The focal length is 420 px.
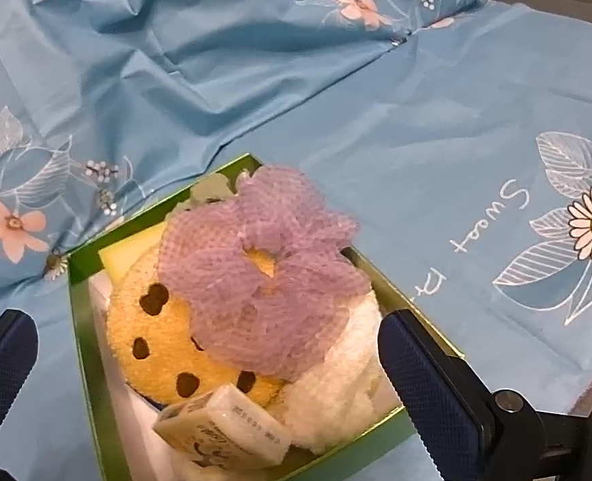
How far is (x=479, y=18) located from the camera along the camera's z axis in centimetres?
50.9

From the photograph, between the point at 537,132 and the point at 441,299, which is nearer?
the point at 441,299

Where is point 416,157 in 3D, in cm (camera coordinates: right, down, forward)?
(11.6, -7.4, 37.8)

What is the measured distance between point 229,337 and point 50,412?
24.1cm

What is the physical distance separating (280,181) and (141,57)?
0.329 metres

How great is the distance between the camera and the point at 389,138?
40.9 centimetres

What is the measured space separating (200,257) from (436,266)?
18.1 centimetres

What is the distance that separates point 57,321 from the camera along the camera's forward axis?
15.16 inches

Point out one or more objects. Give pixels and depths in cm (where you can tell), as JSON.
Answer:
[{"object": "yellow tissue pack", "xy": [223, 431], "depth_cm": 18.4}, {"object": "green box", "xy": [88, 360], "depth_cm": 25.6}, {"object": "yellow spotted plush", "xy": [159, 339], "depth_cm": 23.7}, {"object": "purple mesh pouf", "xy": [261, 272]}]

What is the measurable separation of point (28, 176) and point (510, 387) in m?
0.486

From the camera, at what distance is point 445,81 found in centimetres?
43.5

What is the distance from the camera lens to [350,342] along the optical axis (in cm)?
22.6

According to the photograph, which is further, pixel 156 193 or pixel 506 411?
pixel 156 193

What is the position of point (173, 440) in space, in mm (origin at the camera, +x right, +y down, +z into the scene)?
(-65, 119, 217)

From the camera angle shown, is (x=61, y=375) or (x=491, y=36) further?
(x=491, y=36)

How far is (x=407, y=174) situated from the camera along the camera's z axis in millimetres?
371

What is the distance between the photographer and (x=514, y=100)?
374 mm

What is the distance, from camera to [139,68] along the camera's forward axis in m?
0.445
